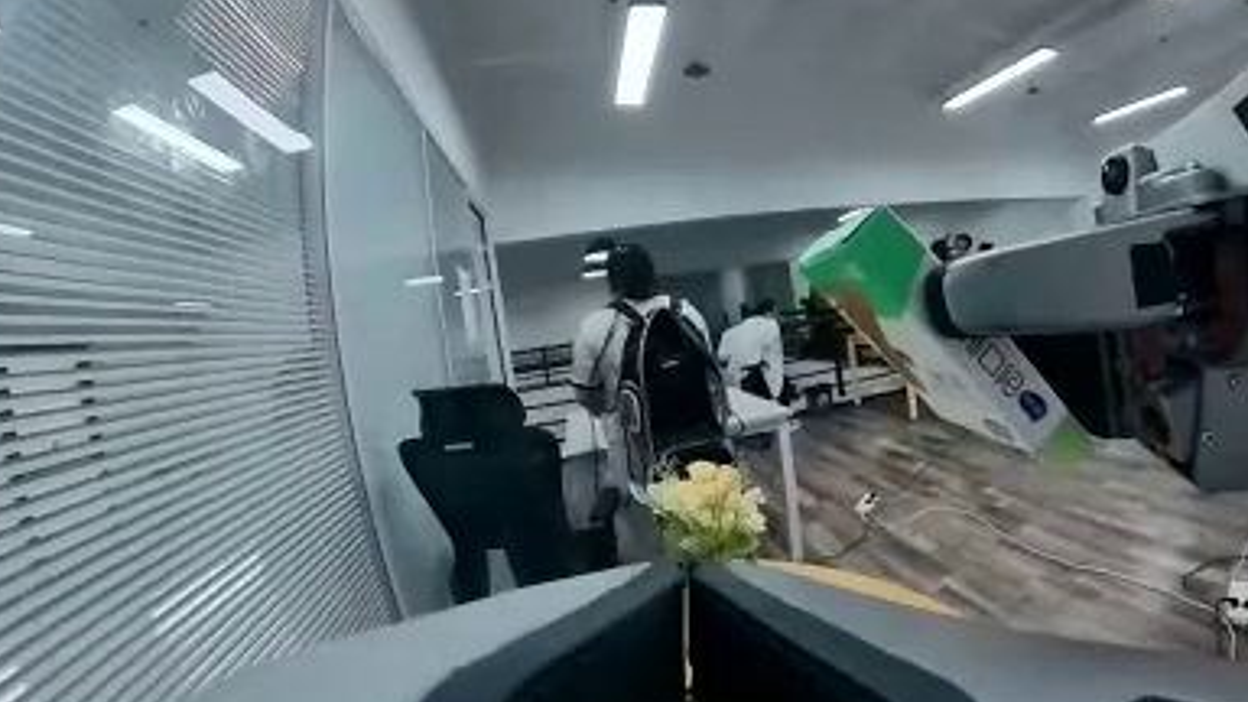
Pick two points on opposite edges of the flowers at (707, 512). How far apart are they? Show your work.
Physical size ≈ 12.8 cm
Endpoints: (656, 518), (765, 506)
Size in the image = sqrt((765 - 656)^2 + (518 - 506)^2) = 110 px
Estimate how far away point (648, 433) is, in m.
1.70
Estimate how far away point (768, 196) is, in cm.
490.9
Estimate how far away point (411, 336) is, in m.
1.84
